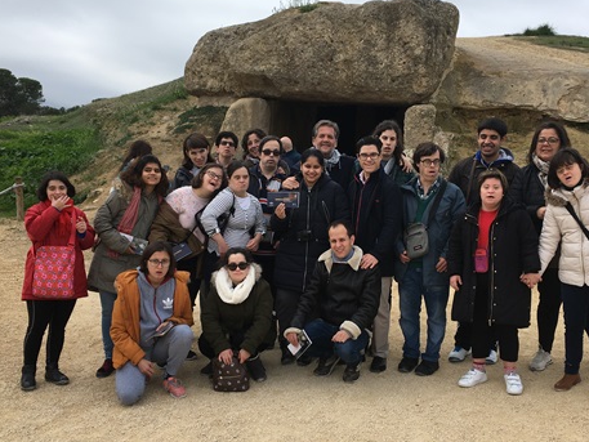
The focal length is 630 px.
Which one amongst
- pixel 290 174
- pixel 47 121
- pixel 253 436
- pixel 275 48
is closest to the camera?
pixel 253 436

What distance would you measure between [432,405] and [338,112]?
1045 centimetres

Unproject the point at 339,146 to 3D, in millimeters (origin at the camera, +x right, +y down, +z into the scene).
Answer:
(996, -1645, 13885)

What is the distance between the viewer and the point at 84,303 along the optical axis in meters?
6.76

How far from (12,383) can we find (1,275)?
348 centimetres

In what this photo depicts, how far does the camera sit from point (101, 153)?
11952 mm

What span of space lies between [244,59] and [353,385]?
650 cm

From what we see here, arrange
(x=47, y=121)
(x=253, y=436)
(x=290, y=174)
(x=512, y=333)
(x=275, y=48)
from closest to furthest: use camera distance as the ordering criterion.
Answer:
1. (x=253, y=436)
2. (x=512, y=333)
3. (x=290, y=174)
4. (x=275, y=48)
5. (x=47, y=121)

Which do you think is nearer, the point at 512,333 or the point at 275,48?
the point at 512,333

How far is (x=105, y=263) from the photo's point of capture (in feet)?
15.0

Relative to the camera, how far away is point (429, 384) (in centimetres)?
440

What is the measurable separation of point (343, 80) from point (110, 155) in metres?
4.87

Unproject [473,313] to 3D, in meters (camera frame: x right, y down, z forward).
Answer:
(1.21, 0.63, 4.23)

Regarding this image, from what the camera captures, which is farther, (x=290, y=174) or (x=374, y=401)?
(x=290, y=174)

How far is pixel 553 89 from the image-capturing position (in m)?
9.71

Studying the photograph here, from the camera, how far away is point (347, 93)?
9415 mm

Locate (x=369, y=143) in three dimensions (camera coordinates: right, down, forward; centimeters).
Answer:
(53, -55, 447)

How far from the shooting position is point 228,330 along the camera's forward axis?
4490 mm

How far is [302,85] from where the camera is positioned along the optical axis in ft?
31.0

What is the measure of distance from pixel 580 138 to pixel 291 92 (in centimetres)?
435

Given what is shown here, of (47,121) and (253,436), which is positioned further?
(47,121)

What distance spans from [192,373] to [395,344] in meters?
1.81

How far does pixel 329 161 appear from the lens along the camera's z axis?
16.3 ft
